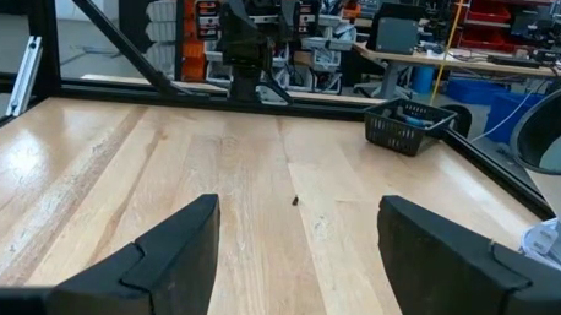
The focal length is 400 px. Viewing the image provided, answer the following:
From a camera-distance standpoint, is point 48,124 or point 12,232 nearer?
point 12,232

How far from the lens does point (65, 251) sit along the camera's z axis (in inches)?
11.64

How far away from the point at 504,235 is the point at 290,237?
0.739 ft

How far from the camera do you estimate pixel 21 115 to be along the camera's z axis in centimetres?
49.0

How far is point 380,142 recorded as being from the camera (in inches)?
23.42

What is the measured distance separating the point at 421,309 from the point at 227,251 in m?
0.26

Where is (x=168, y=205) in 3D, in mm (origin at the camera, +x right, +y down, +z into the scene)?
(-106, 45, 371)

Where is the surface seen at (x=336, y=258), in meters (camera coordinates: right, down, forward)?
(0.047, 0.086, 0.346)

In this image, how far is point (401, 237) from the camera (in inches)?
3.67

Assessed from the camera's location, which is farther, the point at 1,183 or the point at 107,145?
the point at 107,145

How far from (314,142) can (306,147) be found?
2.4 centimetres

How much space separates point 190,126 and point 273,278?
288mm

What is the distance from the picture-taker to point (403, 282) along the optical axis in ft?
0.30

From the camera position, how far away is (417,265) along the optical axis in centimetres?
8.6

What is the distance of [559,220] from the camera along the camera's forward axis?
0.35 metres

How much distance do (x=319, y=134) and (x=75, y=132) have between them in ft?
1.07

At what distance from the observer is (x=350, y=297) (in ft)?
1.01

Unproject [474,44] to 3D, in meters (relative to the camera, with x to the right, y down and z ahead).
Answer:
(1.348, -0.787, 2.792)

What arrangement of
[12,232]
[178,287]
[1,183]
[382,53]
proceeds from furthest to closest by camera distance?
[382,53]
[1,183]
[12,232]
[178,287]

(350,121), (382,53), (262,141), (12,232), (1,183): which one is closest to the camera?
(12,232)

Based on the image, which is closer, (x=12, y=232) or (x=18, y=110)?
(x=12, y=232)

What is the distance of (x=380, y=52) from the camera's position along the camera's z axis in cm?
203.5

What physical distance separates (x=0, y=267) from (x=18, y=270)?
0.042ft
